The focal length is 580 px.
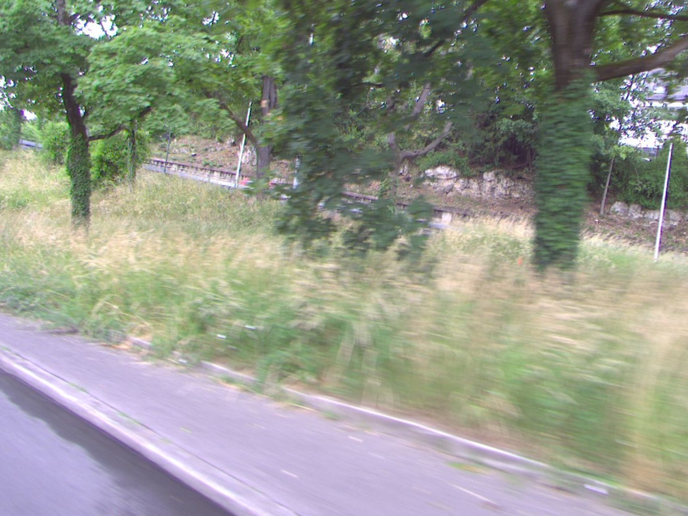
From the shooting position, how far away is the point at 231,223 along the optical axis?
2784cm

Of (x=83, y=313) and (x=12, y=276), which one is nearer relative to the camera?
(x=83, y=313)

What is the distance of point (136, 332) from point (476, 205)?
36287 mm

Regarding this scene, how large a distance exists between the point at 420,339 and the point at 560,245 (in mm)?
4057

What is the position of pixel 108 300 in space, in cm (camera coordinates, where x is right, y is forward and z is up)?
(-313, 841, -56)

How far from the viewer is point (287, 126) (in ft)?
34.2

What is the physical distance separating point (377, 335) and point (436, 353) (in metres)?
0.64

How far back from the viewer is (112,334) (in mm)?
7669

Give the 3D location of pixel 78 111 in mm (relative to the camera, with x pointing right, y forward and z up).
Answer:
(-7507, 18055, 4031)

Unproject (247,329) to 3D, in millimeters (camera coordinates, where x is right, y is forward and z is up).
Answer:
(-953, 6069, -694)

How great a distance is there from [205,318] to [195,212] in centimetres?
2277

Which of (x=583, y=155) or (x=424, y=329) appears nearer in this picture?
(x=424, y=329)

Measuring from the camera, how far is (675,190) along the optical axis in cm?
3761

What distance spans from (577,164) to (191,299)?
18.8ft

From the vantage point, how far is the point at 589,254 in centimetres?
2175

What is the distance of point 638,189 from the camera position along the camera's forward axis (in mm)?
36318

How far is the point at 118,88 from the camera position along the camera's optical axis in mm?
12559

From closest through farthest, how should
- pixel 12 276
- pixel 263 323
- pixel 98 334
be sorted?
pixel 263 323 < pixel 98 334 < pixel 12 276

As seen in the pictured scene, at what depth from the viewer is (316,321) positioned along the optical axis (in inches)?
227

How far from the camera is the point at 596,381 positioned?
4.01 metres

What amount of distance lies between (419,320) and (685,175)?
39.6m

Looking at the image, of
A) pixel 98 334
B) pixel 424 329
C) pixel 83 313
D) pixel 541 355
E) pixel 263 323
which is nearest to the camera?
pixel 541 355

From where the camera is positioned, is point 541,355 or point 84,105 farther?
point 84,105
